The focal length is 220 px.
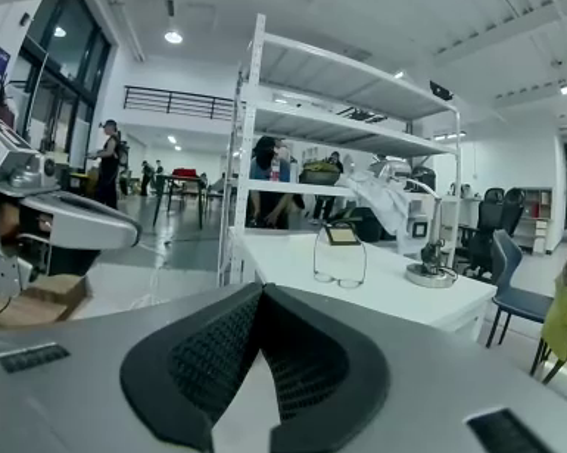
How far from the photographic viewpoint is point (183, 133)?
5641 millimetres

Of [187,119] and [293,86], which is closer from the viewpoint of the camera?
[293,86]

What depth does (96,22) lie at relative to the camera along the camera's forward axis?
9.486ft

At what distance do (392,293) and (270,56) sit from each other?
143.5 centimetres

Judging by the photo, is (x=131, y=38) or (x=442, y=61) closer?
(x=442, y=61)

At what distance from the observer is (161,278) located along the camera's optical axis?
1623 mm

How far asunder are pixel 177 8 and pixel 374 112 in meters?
4.969

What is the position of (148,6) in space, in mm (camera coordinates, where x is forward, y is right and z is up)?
(2866, -3055, 4765)

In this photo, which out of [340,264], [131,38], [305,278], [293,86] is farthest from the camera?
[131,38]

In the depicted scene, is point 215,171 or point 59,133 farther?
point 215,171

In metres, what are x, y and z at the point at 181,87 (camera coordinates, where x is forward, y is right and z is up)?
(5.419, -3.099, 4.108)

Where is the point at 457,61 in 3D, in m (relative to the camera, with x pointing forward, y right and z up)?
(1.901, 2.260, 1.896)

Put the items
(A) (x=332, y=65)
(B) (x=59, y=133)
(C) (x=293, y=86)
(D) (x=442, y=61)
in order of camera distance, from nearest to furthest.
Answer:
(A) (x=332, y=65), (C) (x=293, y=86), (D) (x=442, y=61), (B) (x=59, y=133)

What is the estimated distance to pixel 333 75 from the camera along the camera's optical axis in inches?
53.77

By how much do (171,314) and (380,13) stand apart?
2867 mm

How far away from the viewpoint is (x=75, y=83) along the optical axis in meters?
3.085

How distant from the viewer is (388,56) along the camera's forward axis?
2319mm

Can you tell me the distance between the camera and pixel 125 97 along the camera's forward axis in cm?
507.6

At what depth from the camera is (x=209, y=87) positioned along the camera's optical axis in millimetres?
5614

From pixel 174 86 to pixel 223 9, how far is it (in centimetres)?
300.8

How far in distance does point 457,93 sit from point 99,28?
8187mm

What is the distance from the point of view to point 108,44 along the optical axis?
148.65 inches

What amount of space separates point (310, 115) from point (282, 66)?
0.556m
